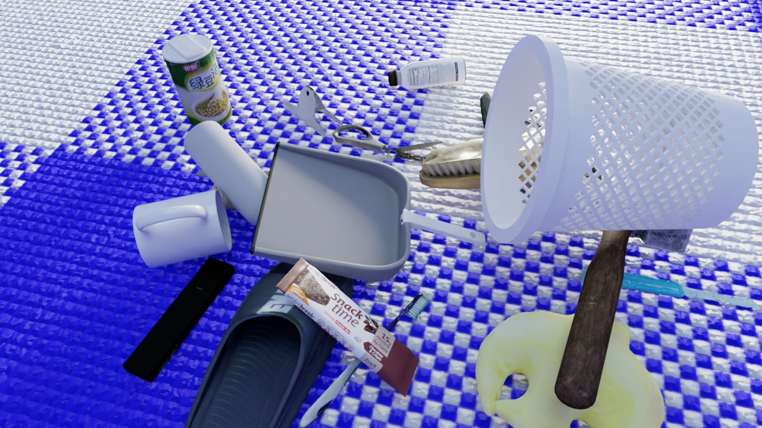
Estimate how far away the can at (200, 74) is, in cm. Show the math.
Edges: (185, 34), (221, 125)
Actual span across the line of sight ≈ 14.0 cm
Span in the image = √((221 − 185)² + (125 − 34)²) = 98 px
Focal length ≈ 550 px
Depth = focal length × actual span / span in the image = 550 × 14.0 / 98 = 78.6 cm
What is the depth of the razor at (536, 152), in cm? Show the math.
Edges: (534, 106), (534, 170)
Actual span across the line of sight ≈ 8.6 cm
Span in the image = 170 − 106 = 64 px
Depth = focal length × actual span / span in the image = 550 × 8.6 / 64 = 73.9 cm
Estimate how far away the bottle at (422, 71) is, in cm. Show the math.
Edges: (388, 79), (466, 69)
Actual span across the line of sight ≈ 11.9 cm
Span in the image = √((466 − 388)² + (79 − 69)²) = 79 px
Depth = focal length × actual span / span in the image = 550 × 11.9 / 79 = 82.8 cm
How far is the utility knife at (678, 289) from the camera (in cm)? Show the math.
Edges: (580, 273), (755, 302)
Actual span across the line of sight ≈ 19.1 cm
Span in the image = √((755 − 580)² + (302 − 273)²) = 177 px
Depth = focal length × actual span / span in the image = 550 × 19.1 / 177 = 59.4 cm
